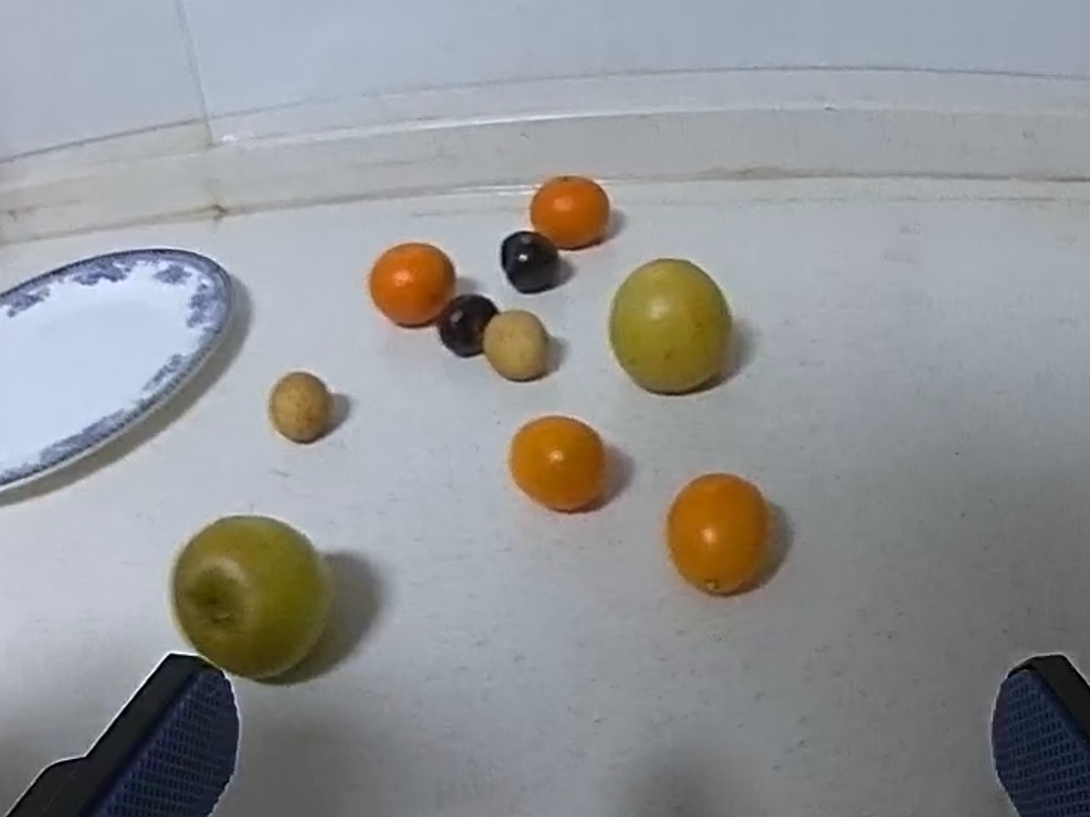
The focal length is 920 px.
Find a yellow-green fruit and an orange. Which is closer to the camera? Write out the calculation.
Yellow-green fruit: pixel (672, 326), depth ≈ 34.2 cm
Orange: pixel (721, 516), depth ≈ 26.9 cm
Comparison: 26.9 < 34.2
Closer: orange
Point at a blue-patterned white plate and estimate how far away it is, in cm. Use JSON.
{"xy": [82, 347], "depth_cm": 43.3}
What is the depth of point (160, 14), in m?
0.498
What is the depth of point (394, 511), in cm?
32.1
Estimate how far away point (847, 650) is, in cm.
25.5
